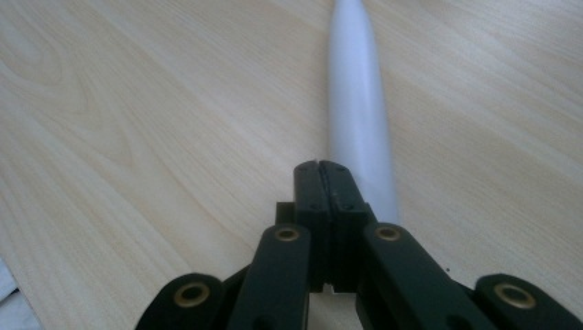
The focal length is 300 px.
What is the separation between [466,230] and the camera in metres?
0.128

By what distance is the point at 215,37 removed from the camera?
18.0cm

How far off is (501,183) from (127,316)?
17.0cm

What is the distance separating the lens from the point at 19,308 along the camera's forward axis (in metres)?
0.120

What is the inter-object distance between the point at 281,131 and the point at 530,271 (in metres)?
0.122

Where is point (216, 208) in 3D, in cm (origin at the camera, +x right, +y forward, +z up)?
(-3.4, 13.5, -2.0)

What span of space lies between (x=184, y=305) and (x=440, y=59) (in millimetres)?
176

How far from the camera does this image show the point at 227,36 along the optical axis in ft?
0.591

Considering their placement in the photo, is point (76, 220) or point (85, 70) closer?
point (76, 220)

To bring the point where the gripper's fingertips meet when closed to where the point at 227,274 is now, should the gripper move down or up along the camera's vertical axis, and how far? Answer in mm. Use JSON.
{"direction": "down", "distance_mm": 39}

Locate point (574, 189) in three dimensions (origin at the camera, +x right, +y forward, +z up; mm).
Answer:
(127, 134, -11)

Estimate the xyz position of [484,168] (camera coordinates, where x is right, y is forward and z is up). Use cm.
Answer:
(9.1, 13.9, -0.2)

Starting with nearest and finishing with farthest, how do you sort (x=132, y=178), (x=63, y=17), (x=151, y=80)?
(x=132, y=178) → (x=151, y=80) → (x=63, y=17)

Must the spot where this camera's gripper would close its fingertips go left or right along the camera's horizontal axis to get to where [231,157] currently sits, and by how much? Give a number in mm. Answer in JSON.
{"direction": "left", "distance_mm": 38}

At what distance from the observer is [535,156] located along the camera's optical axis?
141 mm

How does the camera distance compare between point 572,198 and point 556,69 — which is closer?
point 572,198

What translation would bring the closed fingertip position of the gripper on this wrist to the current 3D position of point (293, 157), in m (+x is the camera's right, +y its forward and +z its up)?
(-0.008, 0.032, 0.010)

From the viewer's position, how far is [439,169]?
0.140m

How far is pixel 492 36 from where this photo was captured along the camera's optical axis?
0.569 ft

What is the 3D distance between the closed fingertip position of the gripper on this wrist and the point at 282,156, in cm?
3.7

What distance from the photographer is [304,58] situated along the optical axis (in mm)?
171

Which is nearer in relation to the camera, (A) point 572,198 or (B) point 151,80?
(A) point 572,198

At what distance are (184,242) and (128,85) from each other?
0.098m

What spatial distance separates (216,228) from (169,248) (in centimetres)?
2.1

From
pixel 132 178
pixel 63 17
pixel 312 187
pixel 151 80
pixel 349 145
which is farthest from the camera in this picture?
pixel 63 17

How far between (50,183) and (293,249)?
5.52 inches

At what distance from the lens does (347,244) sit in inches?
3.01
